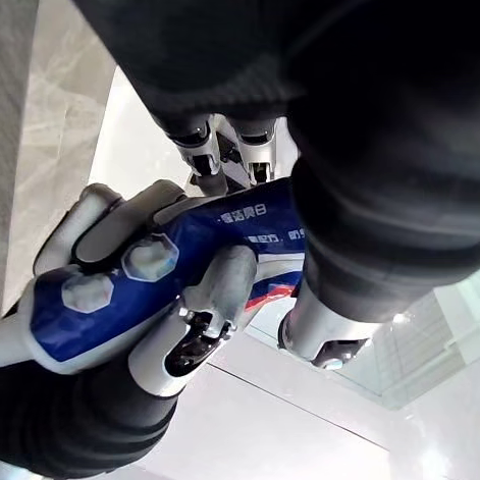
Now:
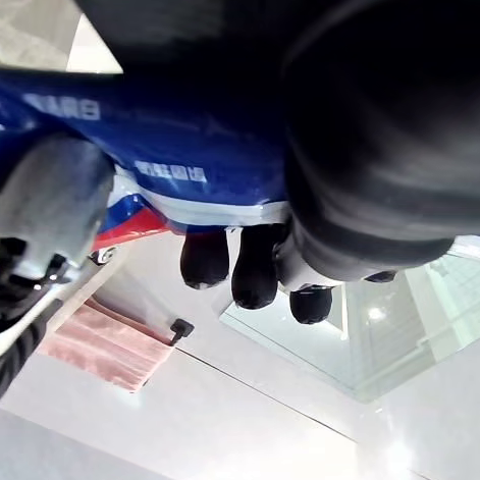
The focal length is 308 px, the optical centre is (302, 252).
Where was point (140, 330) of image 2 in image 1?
hidden
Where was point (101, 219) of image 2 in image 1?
moved
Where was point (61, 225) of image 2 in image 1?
moved
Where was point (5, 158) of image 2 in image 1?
moved
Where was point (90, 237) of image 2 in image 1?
moved
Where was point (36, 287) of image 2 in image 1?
moved
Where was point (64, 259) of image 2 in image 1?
moved
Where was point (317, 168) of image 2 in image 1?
on the gripper
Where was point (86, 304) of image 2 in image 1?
hidden
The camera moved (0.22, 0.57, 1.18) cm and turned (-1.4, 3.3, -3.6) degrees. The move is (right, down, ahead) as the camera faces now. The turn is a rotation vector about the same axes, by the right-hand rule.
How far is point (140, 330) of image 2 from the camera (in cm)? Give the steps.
Same point in image 1: hidden, so can't triangulate
Depth ≈ 94.2 cm
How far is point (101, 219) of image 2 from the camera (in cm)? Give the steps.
Same point in image 1: it moved, so can't triangulate
Depth ≈ 9.5 cm
